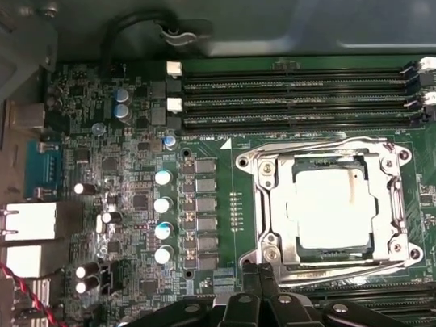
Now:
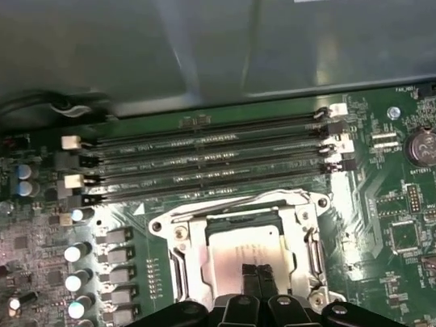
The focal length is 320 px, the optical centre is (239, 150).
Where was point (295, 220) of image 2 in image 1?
[379, 166]
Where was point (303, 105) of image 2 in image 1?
[389, 61]
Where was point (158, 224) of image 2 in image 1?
[244, 160]
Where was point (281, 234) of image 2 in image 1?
[365, 179]
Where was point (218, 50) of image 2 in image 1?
out of view
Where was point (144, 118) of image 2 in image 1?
[237, 59]
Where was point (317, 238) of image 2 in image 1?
[399, 187]
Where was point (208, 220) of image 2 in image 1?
[295, 159]
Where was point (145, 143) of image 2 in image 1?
[237, 81]
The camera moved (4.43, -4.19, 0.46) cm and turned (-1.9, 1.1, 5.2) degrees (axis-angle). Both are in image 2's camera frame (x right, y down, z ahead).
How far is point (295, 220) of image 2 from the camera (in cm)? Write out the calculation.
In image 1: (379, 166)
Lens distortion: small
Without the rotation = (379, 166) rotated by (1.9, -1.1, -5.2) degrees = (372, 143)
Disparity in x = 372 − 295 = 77 px
Pixels from centre = 372 − 239 = 133 px
Depth = (focal length × move right − pixels from centre × move ahead) / disparity = (320 × 4.43 − 133 × 0.46) / 77 = (1417.6 − 61.18) / 77 = 1356.42 / 77 = 17.6 cm
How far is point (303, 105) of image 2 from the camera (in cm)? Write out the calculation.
In image 1: (389, 61)
Lens distortion: small
Without the rotation = (389, 61) rotated by (1.9, -1.1, -5.2) degrees = (374, 37)
Disparity in x = 374 − 303 = 71 px
Pixels from centre = 374 − 239 = 135 px
Depth = (focal length × move right − pixels from centre × move ahead) / disparity = (320 × 4.43 − 135 × 0.46) / 71 = (1417.6 − 62.1) / 71 = 1355.5 / 71 = 19.1 cm
